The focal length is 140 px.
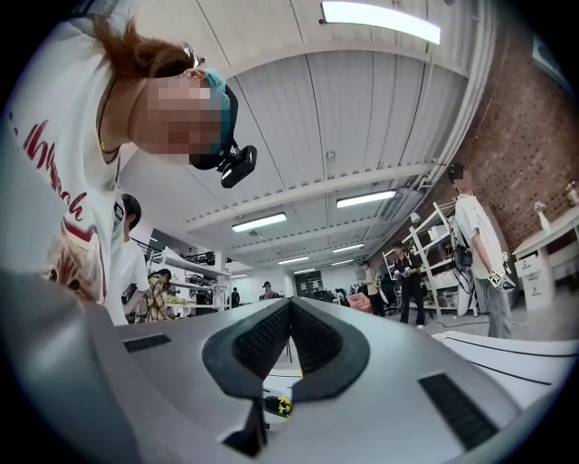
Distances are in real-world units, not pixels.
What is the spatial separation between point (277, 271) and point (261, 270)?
0.71m

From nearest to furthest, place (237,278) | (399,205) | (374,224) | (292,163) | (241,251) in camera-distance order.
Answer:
(292,163) → (399,205) → (374,224) → (241,251) → (237,278)

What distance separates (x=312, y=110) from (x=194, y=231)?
3.92 metres

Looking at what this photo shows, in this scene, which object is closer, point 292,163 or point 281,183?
point 292,163

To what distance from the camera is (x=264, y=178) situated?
2.25 meters

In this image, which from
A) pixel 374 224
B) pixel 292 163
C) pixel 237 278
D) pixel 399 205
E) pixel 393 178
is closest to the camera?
pixel 292 163

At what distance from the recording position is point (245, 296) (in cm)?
523.3

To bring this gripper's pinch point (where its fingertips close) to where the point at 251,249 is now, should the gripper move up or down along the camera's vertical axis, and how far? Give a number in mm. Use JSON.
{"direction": "down", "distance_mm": 632}

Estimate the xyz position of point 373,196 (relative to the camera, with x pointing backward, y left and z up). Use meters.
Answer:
(-2.298, -1.543, 0.640)

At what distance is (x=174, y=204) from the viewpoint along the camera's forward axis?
235.4 cm

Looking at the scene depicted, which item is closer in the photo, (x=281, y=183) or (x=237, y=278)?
(x=281, y=183)

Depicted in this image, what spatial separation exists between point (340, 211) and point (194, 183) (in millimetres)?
3354

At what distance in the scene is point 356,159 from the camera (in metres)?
2.05

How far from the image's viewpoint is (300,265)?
543.6cm

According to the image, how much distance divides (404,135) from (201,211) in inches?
165.97

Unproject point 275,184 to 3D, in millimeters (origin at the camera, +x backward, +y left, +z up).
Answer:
(-2398, 285, 834)

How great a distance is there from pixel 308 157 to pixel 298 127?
0.51 m

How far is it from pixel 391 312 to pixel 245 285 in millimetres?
5542

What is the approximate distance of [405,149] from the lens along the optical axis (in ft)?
5.90

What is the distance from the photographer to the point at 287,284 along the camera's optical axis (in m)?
5.18

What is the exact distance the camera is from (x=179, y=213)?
2.65 meters

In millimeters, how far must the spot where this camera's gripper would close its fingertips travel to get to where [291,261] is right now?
5173

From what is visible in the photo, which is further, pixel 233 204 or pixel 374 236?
pixel 374 236

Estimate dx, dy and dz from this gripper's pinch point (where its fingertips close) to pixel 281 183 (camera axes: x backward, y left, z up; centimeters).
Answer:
(-228.6, 16.2, 90.1)

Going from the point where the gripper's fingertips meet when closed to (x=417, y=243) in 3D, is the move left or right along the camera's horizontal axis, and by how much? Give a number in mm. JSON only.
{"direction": "right", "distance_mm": 2827}

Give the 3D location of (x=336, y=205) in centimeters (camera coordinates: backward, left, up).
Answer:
(-249.1, -87.2, 47.4)

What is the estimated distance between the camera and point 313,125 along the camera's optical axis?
1.52m
